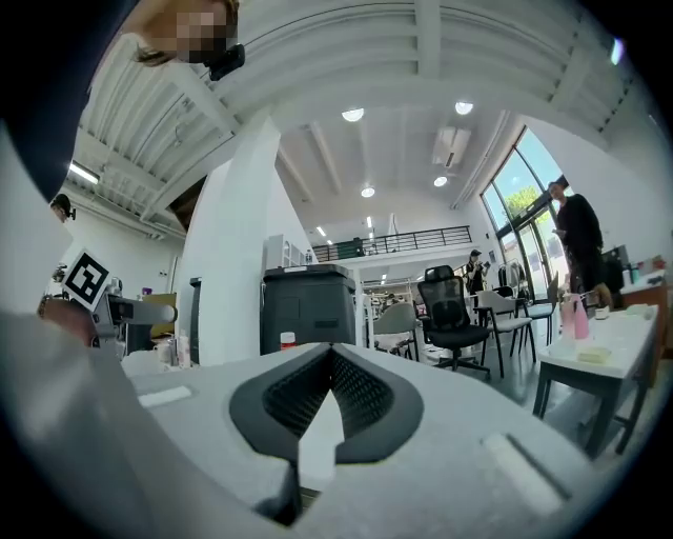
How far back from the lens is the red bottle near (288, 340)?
0.59 meters.
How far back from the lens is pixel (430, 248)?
5.70 meters.
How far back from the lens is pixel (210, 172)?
1.42 meters.
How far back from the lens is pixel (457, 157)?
3.93 meters.
